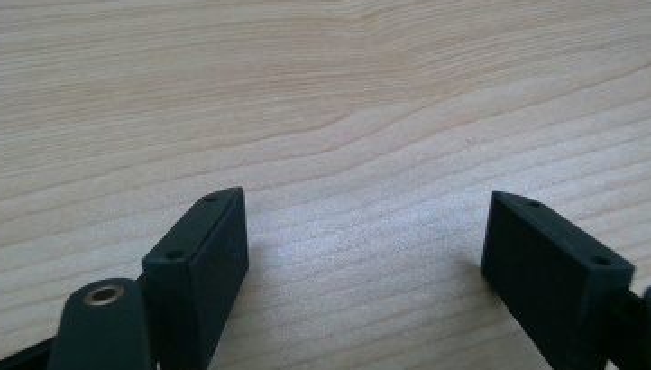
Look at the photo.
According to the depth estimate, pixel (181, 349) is 7 cm from the camera.
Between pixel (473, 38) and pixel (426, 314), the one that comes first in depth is pixel (426, 314).
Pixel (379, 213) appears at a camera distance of 12 cm.
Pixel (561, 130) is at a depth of 13 cm.
